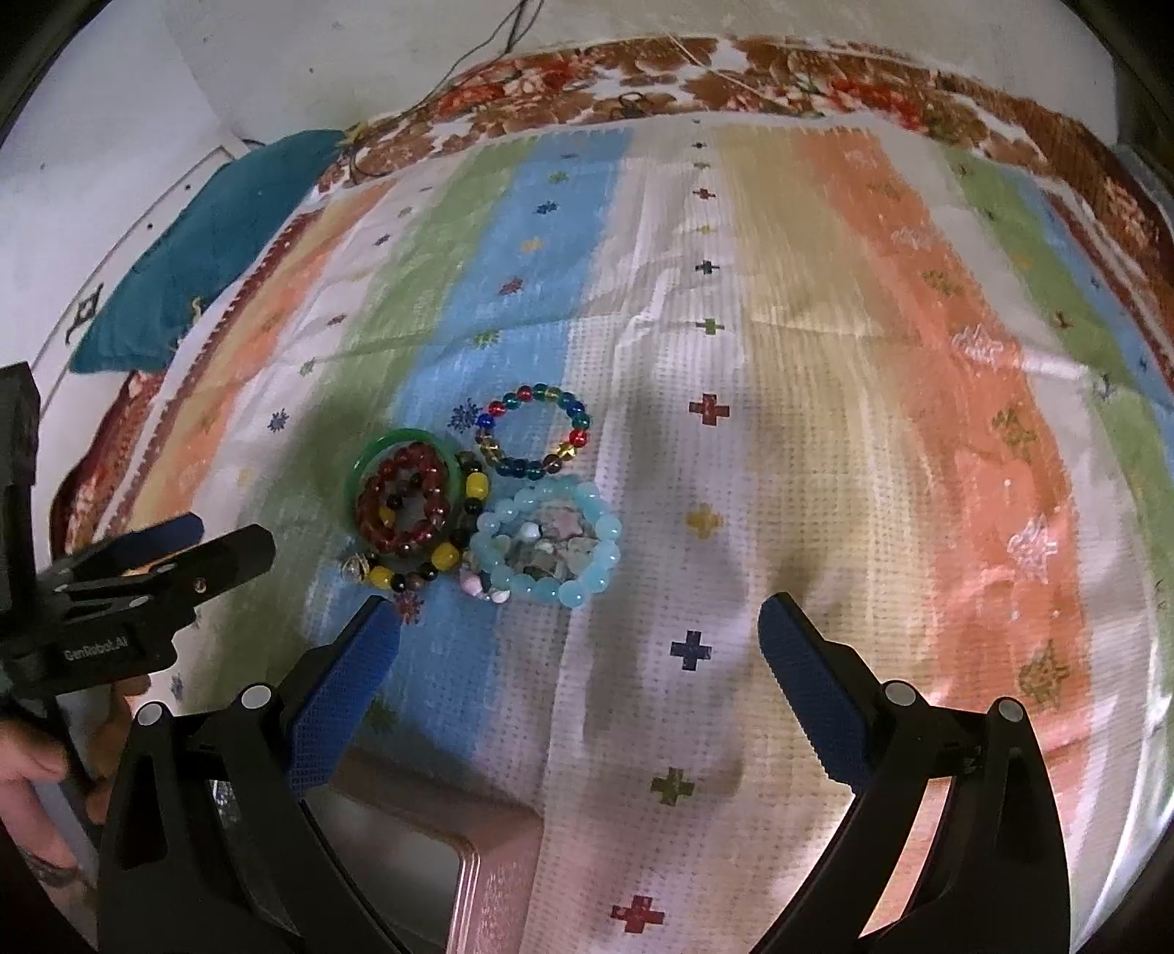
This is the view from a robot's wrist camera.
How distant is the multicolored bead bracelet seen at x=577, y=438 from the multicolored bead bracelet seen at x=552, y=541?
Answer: 2.1 inches.
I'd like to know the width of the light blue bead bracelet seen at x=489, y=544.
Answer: 2.5 inches.
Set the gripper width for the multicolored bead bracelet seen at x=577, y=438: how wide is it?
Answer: 2.4 inches.
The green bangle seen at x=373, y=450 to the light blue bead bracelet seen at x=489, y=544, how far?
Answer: 4.1 inches.
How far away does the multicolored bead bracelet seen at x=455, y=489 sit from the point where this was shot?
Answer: 8.9 inches.
